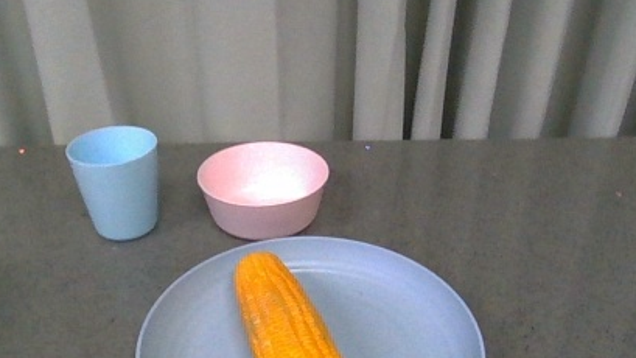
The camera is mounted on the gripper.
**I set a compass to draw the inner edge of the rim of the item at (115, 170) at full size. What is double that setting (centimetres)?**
7

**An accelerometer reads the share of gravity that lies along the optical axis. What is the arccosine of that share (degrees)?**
62

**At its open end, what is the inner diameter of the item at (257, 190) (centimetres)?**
11

